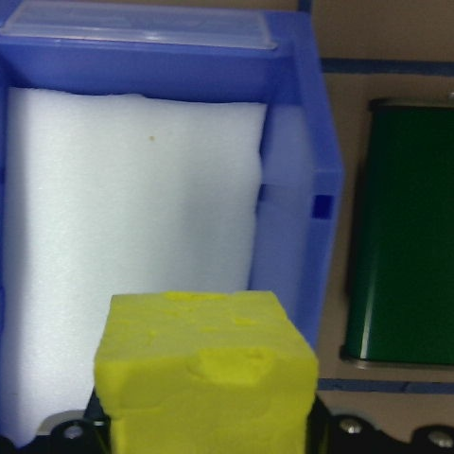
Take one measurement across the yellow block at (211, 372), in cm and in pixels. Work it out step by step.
Physical span ≈ 5.8 cm
Edge pixels: (95, 372), (317, 372)
Span in the image = 317 − 95 = 222 px
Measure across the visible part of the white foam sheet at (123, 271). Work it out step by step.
Physical span ≈ 17.0 cm
Edge pixels: (3, 265), (246, 278)
Span in the image = √((246 − 3)² + (278 − 265)²) = 243 px
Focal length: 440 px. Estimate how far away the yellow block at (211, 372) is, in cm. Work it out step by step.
Distance from the camera = focal length × physical span ÷ span in the image = 440 × 5.8 ÷ 222 = 11.5 cm
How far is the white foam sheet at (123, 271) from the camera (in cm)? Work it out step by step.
Distance from the camera = focal length × physical span ÷ span in the image = 440 × 17.0 ÷ 243 = 30.8 cm
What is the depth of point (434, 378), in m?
0.339
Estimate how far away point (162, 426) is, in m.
0.117
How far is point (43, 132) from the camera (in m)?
0.296
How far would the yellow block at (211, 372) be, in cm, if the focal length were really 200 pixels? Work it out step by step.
Distance from the camera = focal length × physical span ÷ span in the image = 200 × 5.8 ÷ 222 = 5.2 cm
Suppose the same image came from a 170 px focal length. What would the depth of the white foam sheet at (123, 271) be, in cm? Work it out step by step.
Distance from the camera = focal length × physical span ÷ span in the image = 170 × 17.0 ÷ 243 = 11.9 cm
